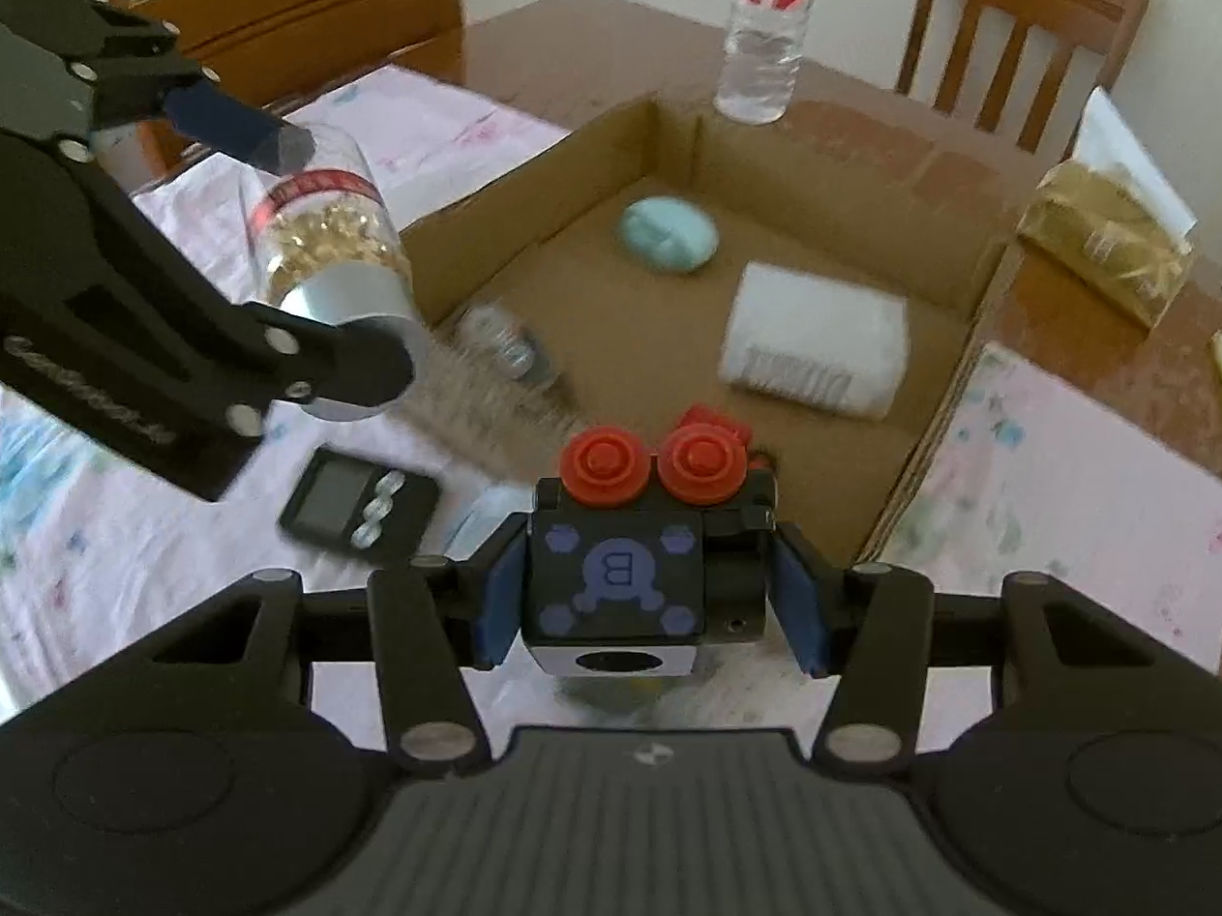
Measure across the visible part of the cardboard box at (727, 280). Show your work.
Physical size ≈ 26.1 cm
Endpoints: (525, 164), (948, 408)
Size in pixels = √((948 − 525)² + (408 − 164)²) = 488 px
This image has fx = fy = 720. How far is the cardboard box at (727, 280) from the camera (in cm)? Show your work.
Distance = focal length × physical size ÷ size in pixels = 720 × 26.1 ÷ 488 = 38.5 cm
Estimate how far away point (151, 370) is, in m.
0.094
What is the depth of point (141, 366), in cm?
9.2
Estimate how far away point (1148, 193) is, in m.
0.389
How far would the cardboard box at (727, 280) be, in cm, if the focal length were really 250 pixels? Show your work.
Distance = focal length × physical size ÷ size in pixels = 250 × 26.1 ÷ 488 = 13.4 cm
